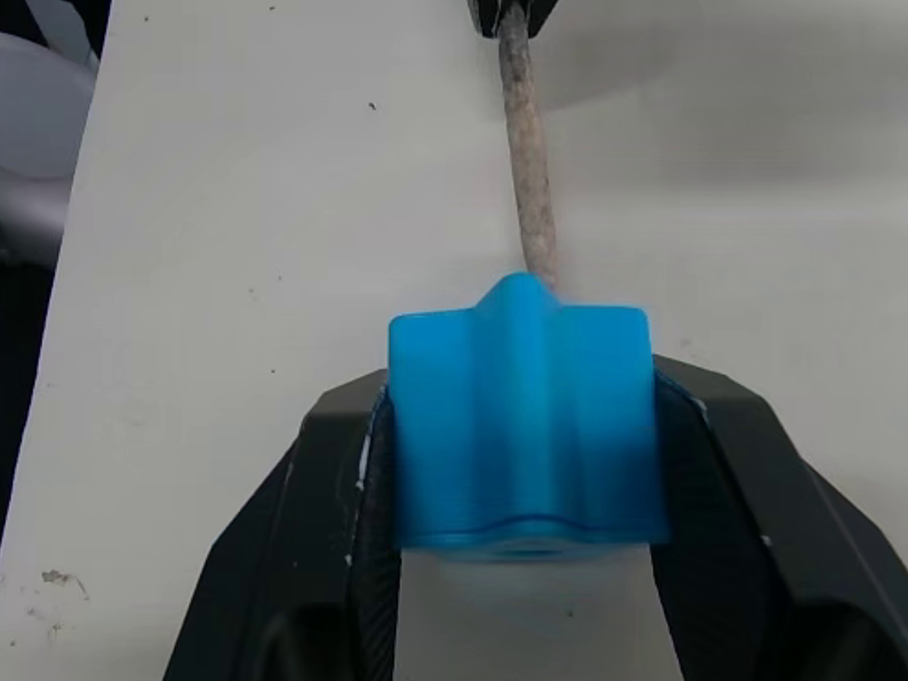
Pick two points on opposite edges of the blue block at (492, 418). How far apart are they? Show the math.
Real span ≈ 2.9 cm
Edges: (396, 427), (654, 404)
Span in pixels = sqrt((654 - 396)^2 + (427 - 404)^2) = 259 px
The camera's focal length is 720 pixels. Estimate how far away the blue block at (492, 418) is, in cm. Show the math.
Distance = focal length * real span / span in pixels = 720 * 2.9 / 259 = 8.1 cm
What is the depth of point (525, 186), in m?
0.11
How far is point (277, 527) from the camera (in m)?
0.06
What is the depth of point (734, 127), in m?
0.11
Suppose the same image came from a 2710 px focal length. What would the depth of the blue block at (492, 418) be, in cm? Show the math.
Distance = focal length * real span / span in pixels = 2710 * 2.9 / 259 = 30.3 cm
